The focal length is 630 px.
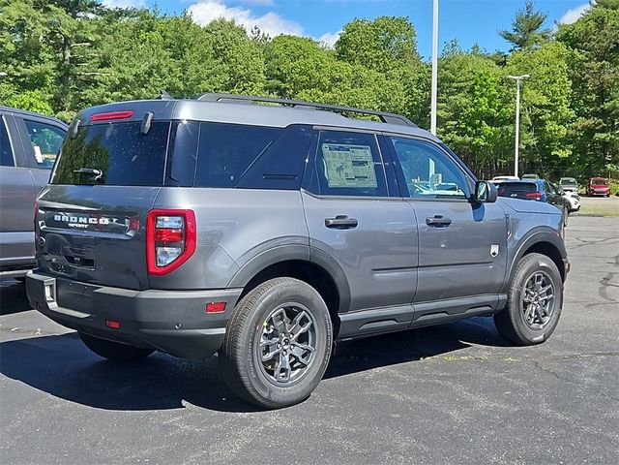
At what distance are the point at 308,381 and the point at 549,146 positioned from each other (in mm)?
48974

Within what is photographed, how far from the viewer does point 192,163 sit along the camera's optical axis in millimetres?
3906

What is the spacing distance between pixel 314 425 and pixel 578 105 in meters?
54.2

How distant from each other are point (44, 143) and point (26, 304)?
6.52 feet

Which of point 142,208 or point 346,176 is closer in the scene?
point 142,208

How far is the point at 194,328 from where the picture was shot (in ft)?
12.4

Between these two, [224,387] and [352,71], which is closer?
[224,387]

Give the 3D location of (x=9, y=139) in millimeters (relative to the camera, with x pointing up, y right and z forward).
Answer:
(984, -3200, 6746)

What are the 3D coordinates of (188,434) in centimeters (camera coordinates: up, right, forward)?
(-119, -72, 374)

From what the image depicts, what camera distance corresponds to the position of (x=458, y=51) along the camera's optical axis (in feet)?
163

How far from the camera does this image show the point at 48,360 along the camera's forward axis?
526cm

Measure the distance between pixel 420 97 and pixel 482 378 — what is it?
151 feet

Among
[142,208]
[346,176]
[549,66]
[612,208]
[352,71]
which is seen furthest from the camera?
[352,71]

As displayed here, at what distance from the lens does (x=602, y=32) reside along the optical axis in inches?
2056

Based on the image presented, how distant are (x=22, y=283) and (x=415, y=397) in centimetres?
631

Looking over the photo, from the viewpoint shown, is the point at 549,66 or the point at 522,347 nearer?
the point at 522,347

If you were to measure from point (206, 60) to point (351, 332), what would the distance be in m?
44.0

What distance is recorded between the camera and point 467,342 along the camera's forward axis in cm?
610

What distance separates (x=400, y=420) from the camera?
3.99 m

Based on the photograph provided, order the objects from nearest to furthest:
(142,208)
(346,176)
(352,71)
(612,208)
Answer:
(142,208), (346,176), (612,208), (352,71)

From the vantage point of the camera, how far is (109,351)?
516cm

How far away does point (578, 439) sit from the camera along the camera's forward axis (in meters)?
3.73

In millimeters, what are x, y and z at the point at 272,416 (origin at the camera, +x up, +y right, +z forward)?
(-1181, -240, 4078)
